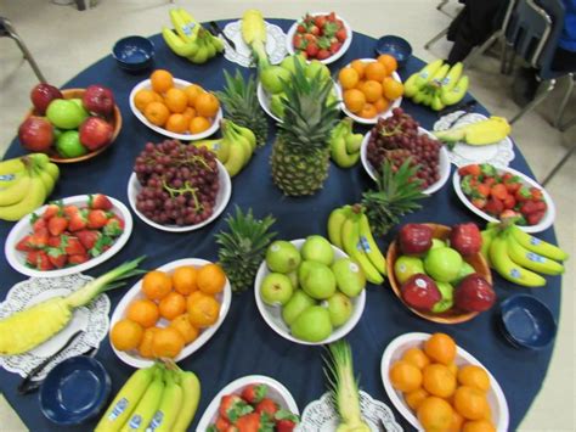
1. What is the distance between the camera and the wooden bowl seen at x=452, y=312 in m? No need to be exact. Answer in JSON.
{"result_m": 1.3}
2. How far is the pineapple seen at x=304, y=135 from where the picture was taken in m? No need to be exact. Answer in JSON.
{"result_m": 1.3}
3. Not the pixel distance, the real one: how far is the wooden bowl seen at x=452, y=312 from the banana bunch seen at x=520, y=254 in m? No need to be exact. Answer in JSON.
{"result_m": 0.2}
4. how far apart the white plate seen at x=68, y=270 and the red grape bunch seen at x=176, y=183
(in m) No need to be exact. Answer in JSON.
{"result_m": 0.3}
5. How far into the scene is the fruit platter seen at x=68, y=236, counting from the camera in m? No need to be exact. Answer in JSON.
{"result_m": 1.3}
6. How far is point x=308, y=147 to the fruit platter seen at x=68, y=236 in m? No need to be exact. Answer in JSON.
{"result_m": 0.6}
